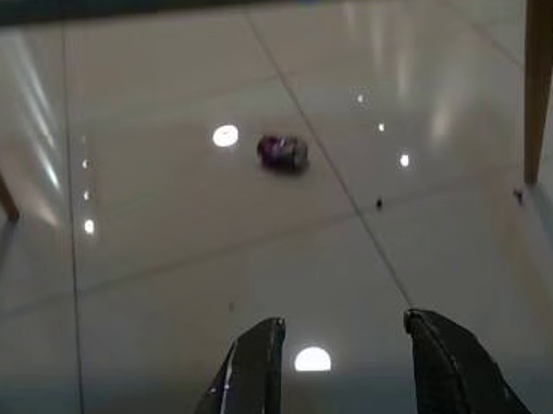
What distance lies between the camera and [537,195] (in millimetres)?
1275

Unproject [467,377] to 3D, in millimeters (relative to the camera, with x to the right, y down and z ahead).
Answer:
(27, 24, 83)

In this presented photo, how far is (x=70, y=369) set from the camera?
1084mm

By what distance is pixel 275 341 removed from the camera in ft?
0.333

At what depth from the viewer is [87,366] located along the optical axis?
3.554ft

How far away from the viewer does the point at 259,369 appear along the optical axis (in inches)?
3.43

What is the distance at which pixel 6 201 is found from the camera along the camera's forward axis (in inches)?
52.16

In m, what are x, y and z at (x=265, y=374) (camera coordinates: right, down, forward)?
(-0.002, 0.024, 0.086)

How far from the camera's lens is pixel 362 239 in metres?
1.241

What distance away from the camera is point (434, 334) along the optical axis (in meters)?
0.098

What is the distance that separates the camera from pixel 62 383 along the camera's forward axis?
3.489 feet
